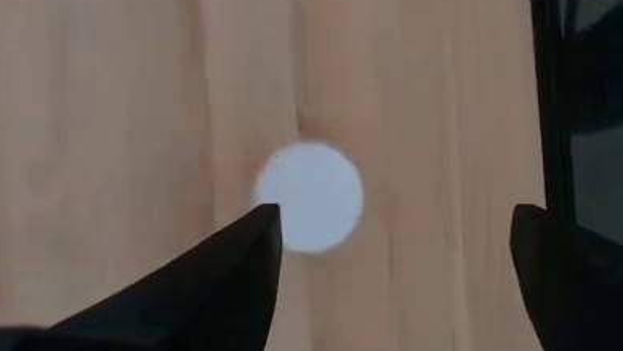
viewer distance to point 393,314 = 11.6 inches
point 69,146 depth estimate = 10.2 inches
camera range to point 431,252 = 11.7 inches
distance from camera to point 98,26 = 10.3 inches
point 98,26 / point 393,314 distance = 8.5 inches
